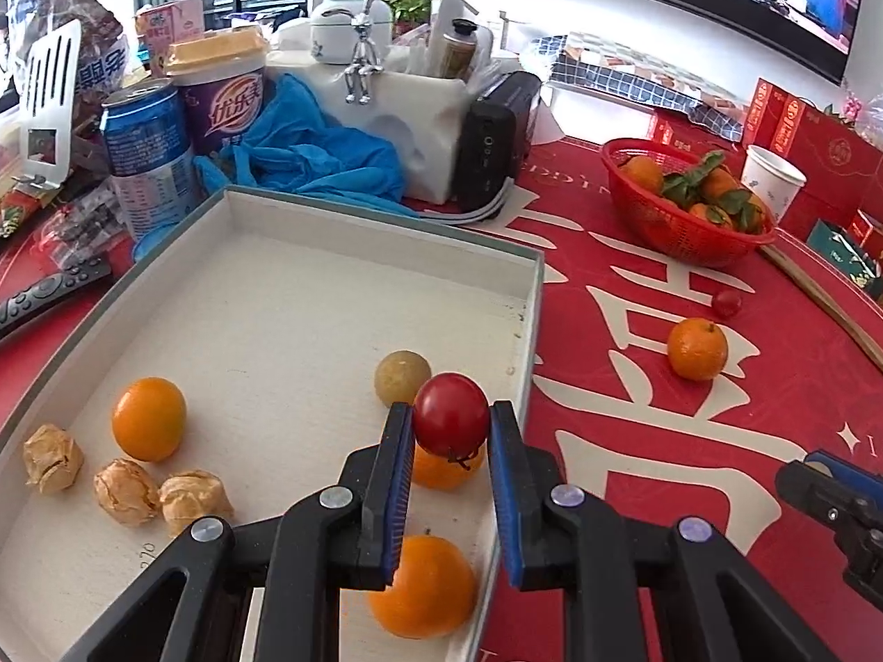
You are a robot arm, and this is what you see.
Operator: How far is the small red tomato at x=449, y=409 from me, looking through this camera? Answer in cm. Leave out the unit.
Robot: 11.0
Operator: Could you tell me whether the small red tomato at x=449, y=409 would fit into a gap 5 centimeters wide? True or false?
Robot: True
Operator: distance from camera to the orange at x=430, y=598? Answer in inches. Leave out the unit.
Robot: 4.1
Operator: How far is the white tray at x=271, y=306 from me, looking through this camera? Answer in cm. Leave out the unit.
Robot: 22.0
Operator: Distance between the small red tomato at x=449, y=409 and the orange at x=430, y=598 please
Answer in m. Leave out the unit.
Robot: 0.058
